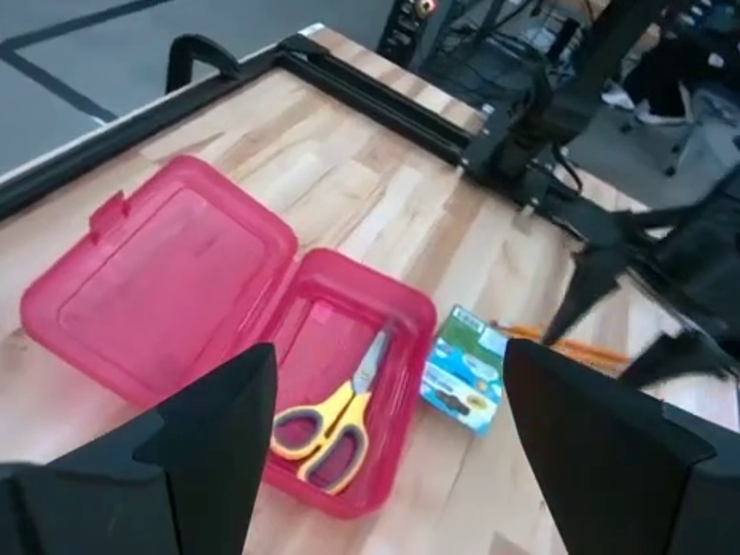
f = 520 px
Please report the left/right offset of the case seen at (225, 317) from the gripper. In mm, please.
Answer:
Probably 107 mm left.
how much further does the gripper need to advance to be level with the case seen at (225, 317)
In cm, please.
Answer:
Roughly 29.5 cm.
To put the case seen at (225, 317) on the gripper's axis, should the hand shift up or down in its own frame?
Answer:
It's down in the gripper's frame.
